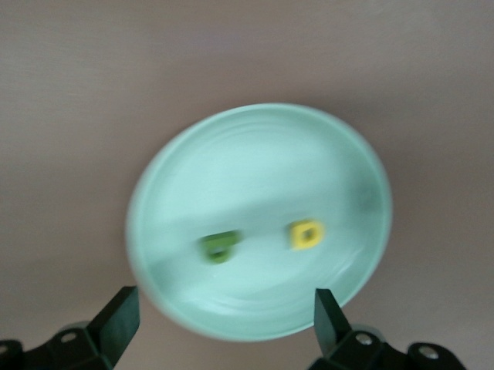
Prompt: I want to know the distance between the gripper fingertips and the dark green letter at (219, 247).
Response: About 83 mm.

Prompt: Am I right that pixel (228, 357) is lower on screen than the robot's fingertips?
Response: Yes.

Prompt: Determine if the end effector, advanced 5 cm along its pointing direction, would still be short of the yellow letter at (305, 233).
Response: Yes.

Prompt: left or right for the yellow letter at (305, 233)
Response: Right.

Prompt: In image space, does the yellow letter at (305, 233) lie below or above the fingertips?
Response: Above.

